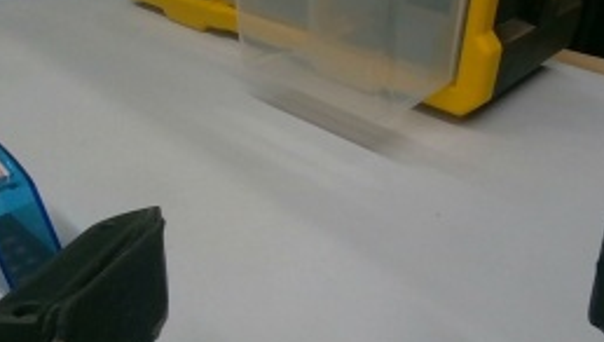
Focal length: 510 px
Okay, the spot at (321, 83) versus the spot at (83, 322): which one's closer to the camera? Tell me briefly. The spot at (83, 322), it seems.
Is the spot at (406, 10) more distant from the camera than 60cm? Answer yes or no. no
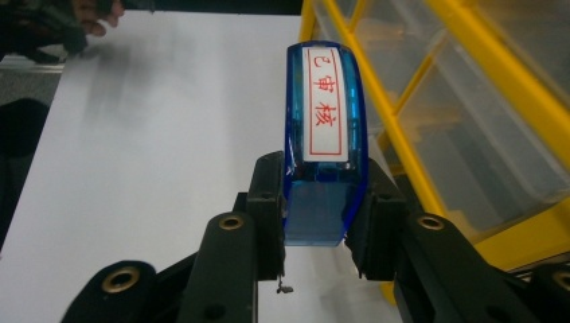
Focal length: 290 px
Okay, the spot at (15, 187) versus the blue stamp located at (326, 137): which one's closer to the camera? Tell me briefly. The blue stamp located at (326, 137), it seems.
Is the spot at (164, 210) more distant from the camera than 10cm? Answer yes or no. yes
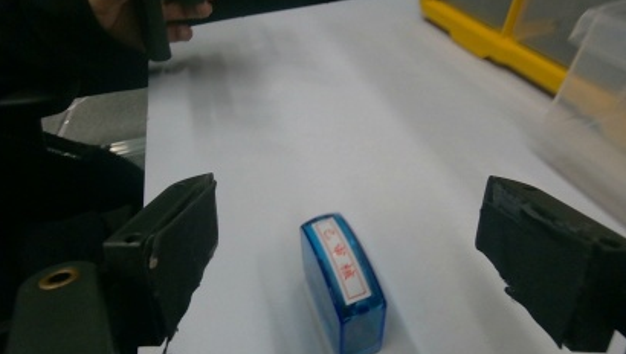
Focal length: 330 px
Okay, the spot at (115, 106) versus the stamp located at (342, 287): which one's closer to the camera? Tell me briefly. The stamp located at (342, 287), it seems.
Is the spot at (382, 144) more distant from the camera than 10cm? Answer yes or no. yes
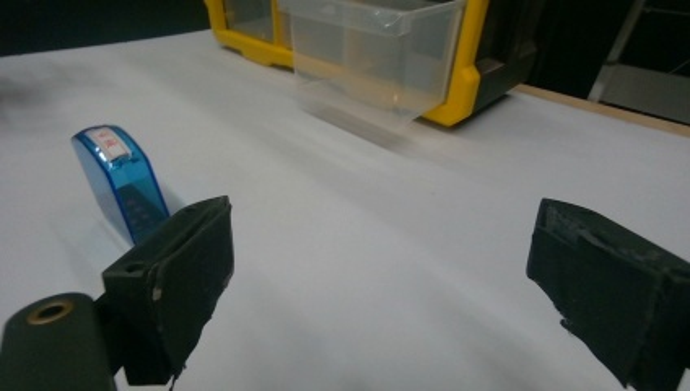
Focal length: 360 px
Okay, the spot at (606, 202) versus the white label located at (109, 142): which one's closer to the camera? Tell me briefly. The white label located at (109, 142), it seems.
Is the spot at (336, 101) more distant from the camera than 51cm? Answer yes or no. no
